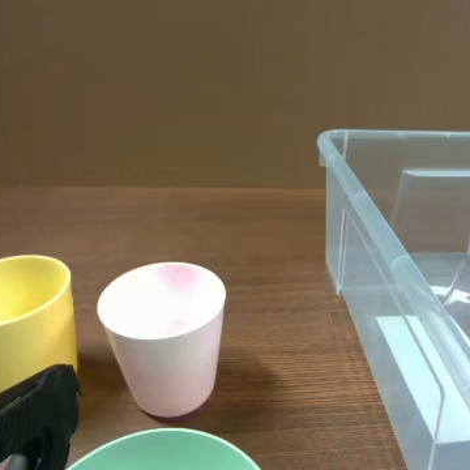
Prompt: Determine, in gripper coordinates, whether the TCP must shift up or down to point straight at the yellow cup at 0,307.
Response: down

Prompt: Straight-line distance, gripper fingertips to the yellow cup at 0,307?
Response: 28.3 cm

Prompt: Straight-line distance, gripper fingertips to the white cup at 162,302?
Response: 22.5 cm

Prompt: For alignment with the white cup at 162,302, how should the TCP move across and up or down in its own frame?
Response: left by 8.7 cm / down by 10.3 cm

